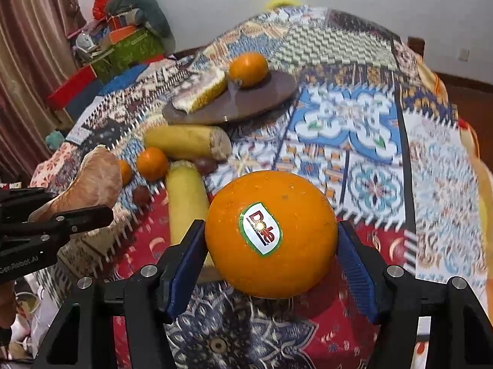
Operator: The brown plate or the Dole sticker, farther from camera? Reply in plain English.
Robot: Of the brown plate and the Dole sticker, the more remote from the camera is the brown plate.
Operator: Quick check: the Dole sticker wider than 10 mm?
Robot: yes
